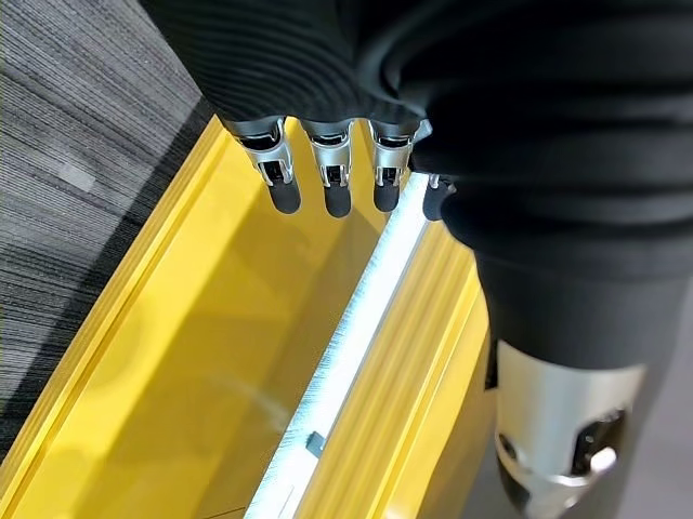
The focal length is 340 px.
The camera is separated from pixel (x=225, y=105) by 9.5 centimeters.
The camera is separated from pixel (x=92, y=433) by 35.8 centimeters.
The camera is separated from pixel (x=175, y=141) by 49.9 centimeters.
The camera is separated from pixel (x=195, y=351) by 43.0 centimeters.
